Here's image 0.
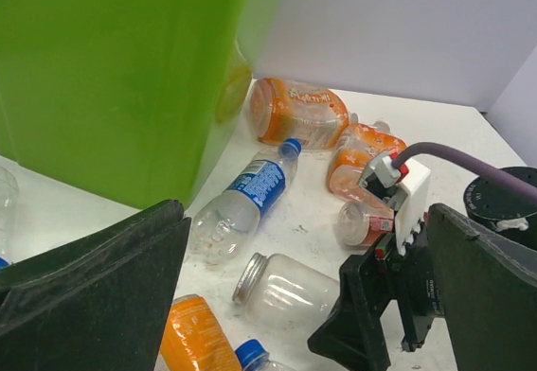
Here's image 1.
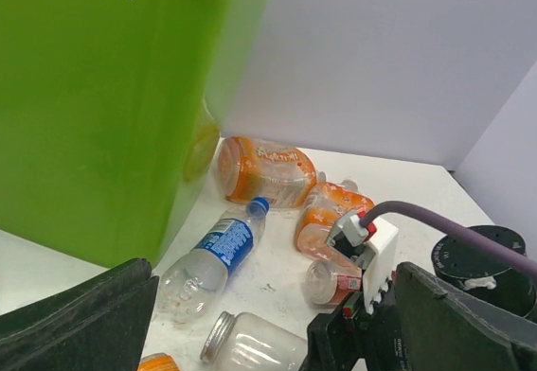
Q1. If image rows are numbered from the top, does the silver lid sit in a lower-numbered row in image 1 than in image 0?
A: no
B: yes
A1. A: no

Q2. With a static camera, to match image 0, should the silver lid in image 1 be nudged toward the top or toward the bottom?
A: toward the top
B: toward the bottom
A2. A: toward the top

